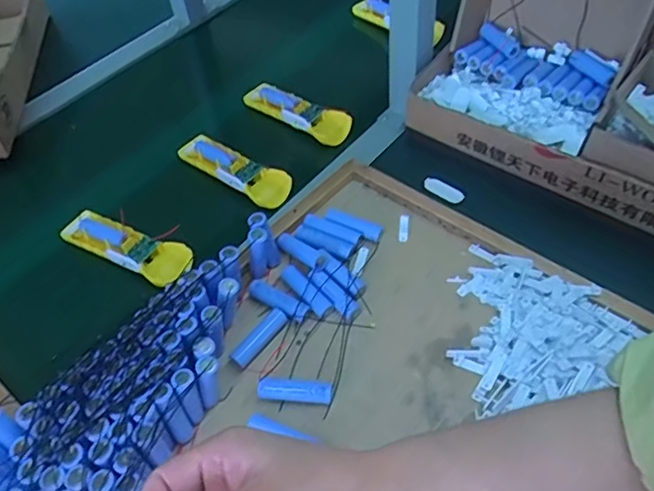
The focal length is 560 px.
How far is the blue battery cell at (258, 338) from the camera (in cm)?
52.7
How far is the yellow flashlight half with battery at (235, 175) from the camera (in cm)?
68.4
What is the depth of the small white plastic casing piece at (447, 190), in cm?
65.4
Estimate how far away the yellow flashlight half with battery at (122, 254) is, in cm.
61.8
